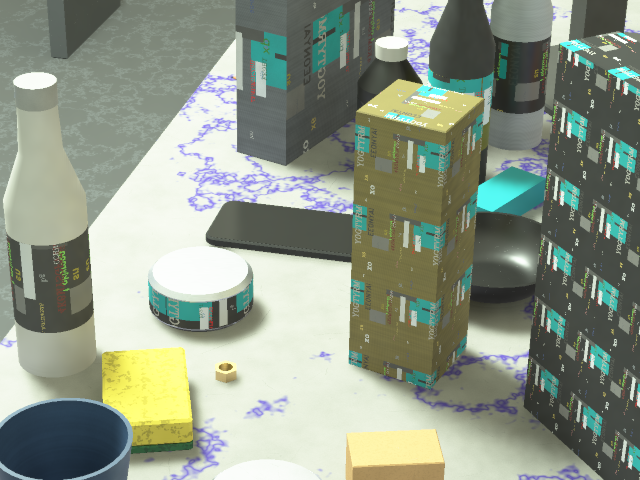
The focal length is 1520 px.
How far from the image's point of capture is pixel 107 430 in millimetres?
980

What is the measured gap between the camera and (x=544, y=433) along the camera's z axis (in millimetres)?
1105

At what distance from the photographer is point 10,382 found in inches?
45.31

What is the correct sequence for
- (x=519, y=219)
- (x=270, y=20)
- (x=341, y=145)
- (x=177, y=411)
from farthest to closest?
(x=341, y=145)
(x=270, y=20)
(x=519, y=219)
(x=177, y=411)

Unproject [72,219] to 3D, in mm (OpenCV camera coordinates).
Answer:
(-179, -15, 1102)

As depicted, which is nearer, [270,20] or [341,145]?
[270,20]

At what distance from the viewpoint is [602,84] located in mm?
960

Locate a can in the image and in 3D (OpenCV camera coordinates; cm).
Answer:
(200, 289), at (-9.4, 3.9, 120.6)

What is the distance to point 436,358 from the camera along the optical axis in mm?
1145

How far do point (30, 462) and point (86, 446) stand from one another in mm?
37

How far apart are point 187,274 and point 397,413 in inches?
8.55

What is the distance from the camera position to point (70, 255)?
1114mm

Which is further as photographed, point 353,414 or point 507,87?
point 507,87

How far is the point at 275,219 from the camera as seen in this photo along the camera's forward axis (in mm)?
1365

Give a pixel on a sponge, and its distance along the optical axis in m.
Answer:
(151, 396), 1.091 m

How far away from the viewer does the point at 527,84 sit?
1481 millimetres

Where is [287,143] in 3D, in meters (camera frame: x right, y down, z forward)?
(-0.031, -0.093, 1.467)

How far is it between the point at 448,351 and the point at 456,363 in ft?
0.071

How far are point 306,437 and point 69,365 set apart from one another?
0.195m
